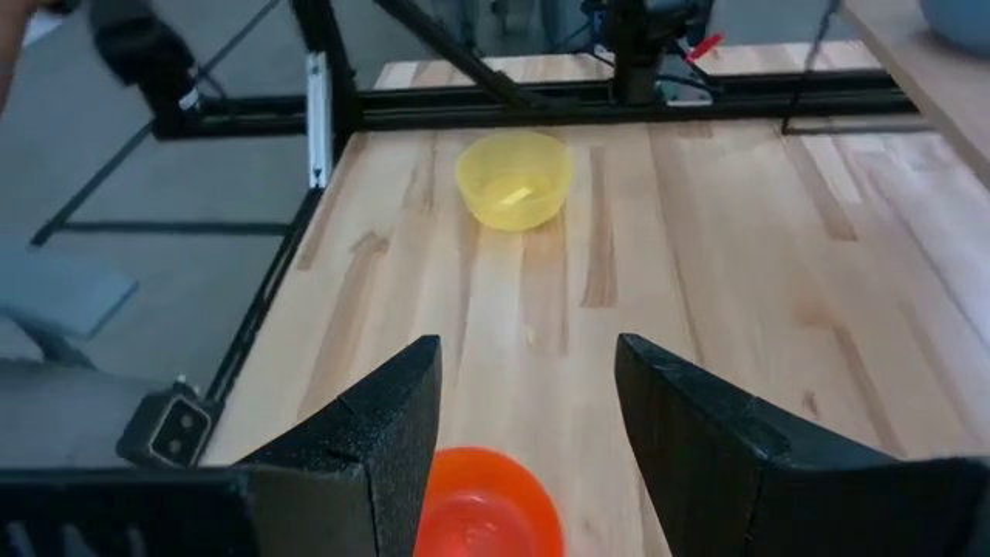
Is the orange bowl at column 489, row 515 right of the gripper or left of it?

left

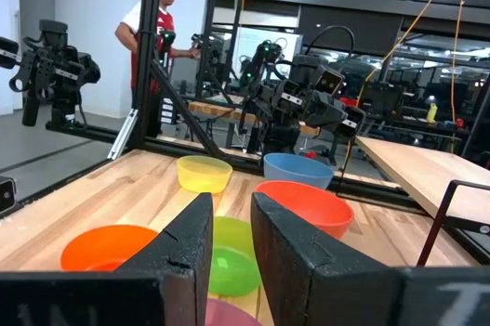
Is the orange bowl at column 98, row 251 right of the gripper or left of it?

left

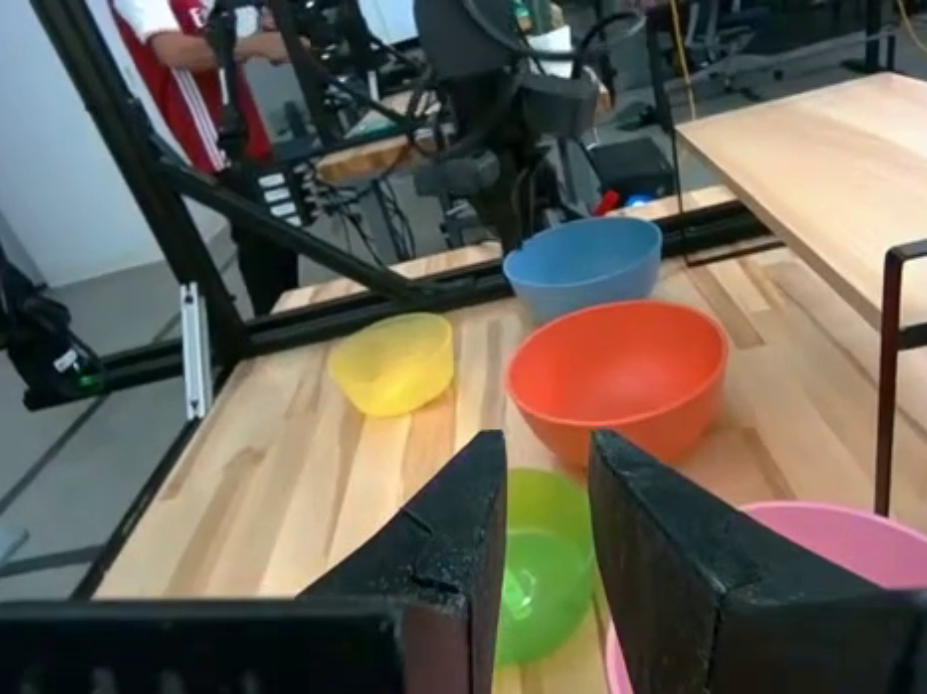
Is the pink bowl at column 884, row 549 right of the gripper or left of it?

right

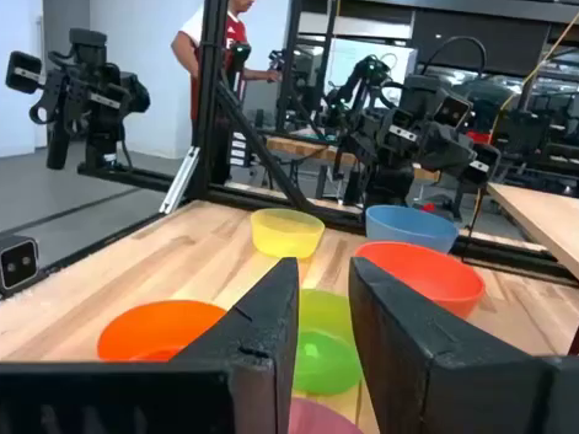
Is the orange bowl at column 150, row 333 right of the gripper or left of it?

left

